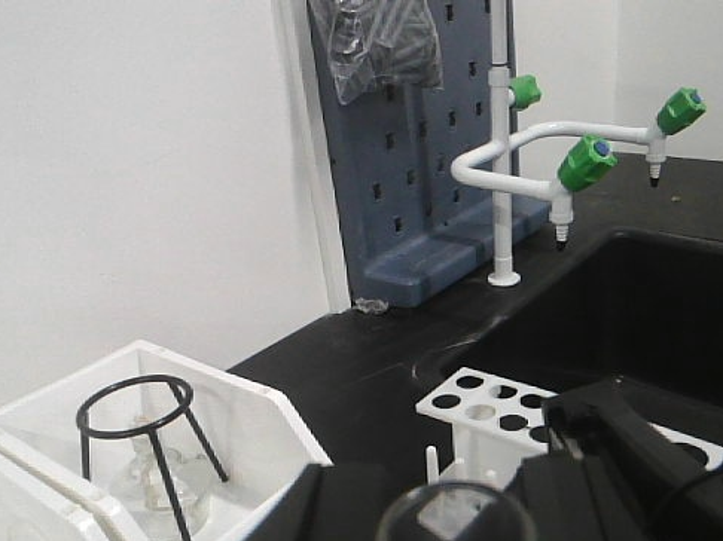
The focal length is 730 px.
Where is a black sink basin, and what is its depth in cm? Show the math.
Position in the image: (708, 323)
Edge pixels: (653, 386), (677, 238)
Size in the image = sqrt((677 - 653)^2 + (386 - 238)^2) = 150 px
True size ≈ 22.5 cm
Distance = focal length * true size / size in the image = 730 * 22.5 / 150 = 109.5 cm
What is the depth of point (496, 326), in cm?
89.9
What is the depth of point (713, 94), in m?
1.430
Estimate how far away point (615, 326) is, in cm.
114.1
